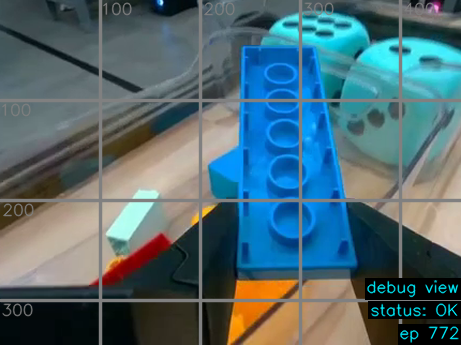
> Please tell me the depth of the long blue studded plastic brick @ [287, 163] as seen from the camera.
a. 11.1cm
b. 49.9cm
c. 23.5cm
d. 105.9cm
a
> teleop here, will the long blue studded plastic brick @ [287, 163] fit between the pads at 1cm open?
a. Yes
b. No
b
